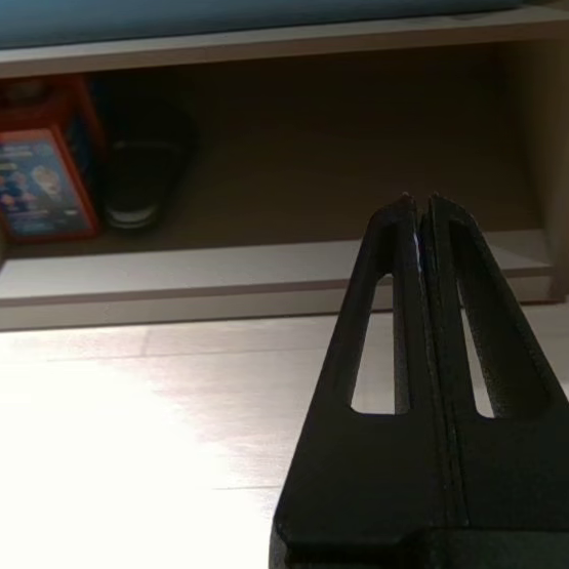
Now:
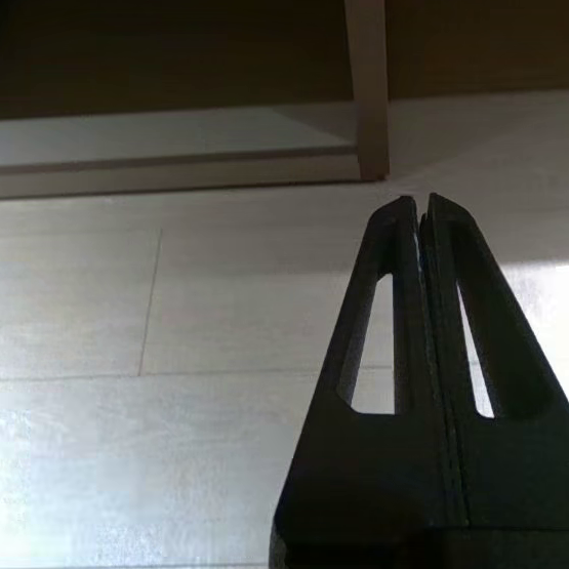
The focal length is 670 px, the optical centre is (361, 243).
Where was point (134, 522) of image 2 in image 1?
out of view
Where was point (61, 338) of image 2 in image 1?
[281, 447]
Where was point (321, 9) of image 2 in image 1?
[490, 156]
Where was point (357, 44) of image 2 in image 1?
out of view
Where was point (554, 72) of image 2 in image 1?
out of view
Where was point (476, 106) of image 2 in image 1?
out of view
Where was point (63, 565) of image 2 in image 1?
out of view
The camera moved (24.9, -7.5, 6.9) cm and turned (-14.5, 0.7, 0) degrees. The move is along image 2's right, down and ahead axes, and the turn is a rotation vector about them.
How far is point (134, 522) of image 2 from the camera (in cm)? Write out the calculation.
In image 1: out of view, so can't triangulate
Estimated depth ≈ 68.5 cm
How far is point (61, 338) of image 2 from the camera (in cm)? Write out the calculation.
In image 1: (281, 447)
Lens distortion: small
Corrected for the turn = (281, 447) rotated by (14.5, -0.7, 0) degrees = (276, 272)
Parallax in x = 276 - 61 = 215 px
Pixels from centre = 276 - 361 = -85 px
Depth = (focal length · move right - pixels from centre · move ahead) / parallax = (670 · 24.9 - (-85) · 6.9) / 215 = (16683 - (-586.5)) / 215 = 17269.5 / 215 = 80.3 cm
